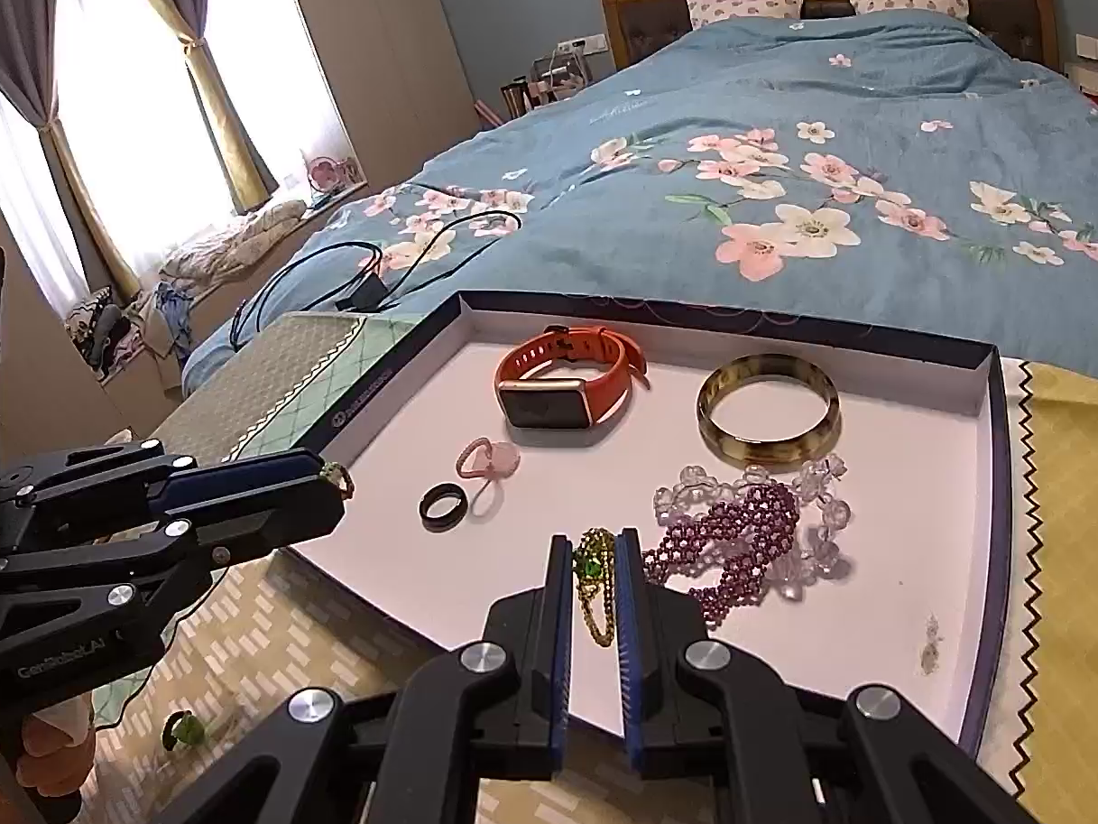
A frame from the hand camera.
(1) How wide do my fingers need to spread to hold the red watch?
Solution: Just about 6.8 centimetres.
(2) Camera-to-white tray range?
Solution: About 16.7 centimetres from the camera.
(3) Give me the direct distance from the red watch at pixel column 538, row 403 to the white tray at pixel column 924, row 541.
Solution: Estimated: 17.1 centimetres.
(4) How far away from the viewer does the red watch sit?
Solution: Close to 24.9 centimetres.
